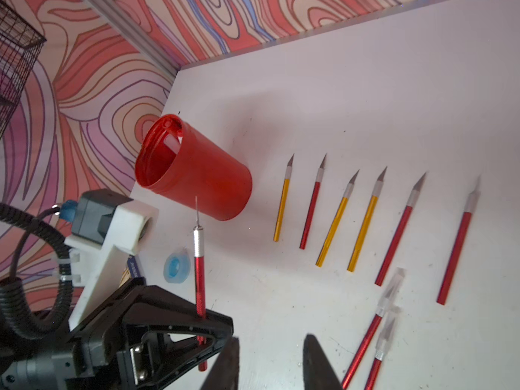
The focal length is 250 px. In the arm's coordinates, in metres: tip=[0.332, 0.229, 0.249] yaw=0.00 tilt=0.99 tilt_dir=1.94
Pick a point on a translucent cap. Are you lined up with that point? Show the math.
Translucent cap: at (394, 286)
Spot straight below the gripper: (377, 337)
Offset right in the image: about 0.026 m
Offset up in the image: about 0.048 m
Image right, in the arm's axes = (cos(yaw), sin(yaw)) = (cos(0.00), sin(0.00)) = (1.000, 0.000)
Image up, in the arm's axes = (-sin(yaw), cos(yaw)) = (0.000, 1.000)
Move = offset right * image right + offset up * image up = 0.026 * (1.000, 0.000) + 0.048 * (0.000, 1.000) = (0.026, 0.048) m
New position = tip + move = (0.332, 0.229) + (0.026, 0.048) = (0.358, 0.277) m
Length of the move = sqrt(0.026^2 + 0.048^2) = 0.055 m
Lined up (within 0.02 m)? 0.055 >= 0.02, so no
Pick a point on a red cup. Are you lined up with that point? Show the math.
Red cup: at (185, 170)
Spot straight below the gripper: (377, 337)
Offset right in the image: about -0.187 m
Offset up in the image: about 0.182 m
Image right, in the arm's axes = (cos(yaw), sin(yaw)) = (cos(0.00), sin(0.00)) = (1.000, 0.000)
Image up, in the arm's axes = (-sin(yaw), cos(yaw)) = (0.000, 1.000)
Move = offset right * image right + offset up * image up = -0.187 * (1.000, 0.000) + 0.182 * (0.000, 1.000) = (-0.187, 0.182) m
New position = tip + move = (0.332, 0.229) + (-0.187, 0.182) = (0.145, 0.411) m
Length of the move = sqrt((-0.187)^2 + 0.182^2) = 0.261 m
Lined up (within 0.02 m)? 0.261 >= 0.02, so no
